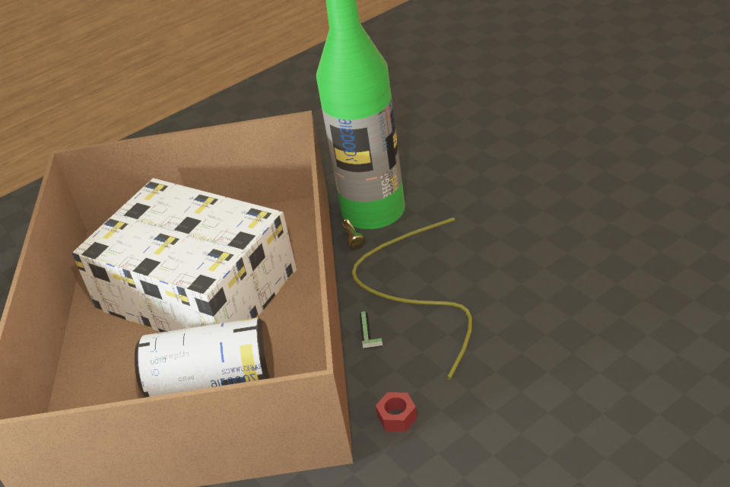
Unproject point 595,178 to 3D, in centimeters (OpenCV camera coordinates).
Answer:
(26.9, -7.6, 109.8)

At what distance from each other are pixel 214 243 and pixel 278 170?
180mm

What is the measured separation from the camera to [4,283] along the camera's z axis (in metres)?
1.089

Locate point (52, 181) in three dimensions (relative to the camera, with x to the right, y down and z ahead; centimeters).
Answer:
(-34.7, -6.9, 104.1)

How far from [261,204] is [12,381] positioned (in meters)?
0.385

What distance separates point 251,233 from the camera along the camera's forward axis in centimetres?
96.2

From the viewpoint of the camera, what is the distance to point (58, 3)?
3.536 m

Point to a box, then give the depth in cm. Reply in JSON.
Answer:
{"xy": [185, 259], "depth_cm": 94.3}

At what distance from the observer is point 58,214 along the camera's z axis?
1047 millimetres

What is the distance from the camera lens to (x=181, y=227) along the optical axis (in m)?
0.983

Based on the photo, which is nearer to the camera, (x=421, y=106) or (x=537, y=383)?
(x=537, y=383)

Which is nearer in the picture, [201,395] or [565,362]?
[201,395]

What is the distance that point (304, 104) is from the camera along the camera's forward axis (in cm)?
130.4

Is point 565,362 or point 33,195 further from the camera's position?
point 33,195

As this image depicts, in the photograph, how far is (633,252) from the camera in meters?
0.995

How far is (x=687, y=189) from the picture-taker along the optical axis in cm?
106.3

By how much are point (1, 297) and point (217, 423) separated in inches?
16.43

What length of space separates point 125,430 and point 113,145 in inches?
15.72
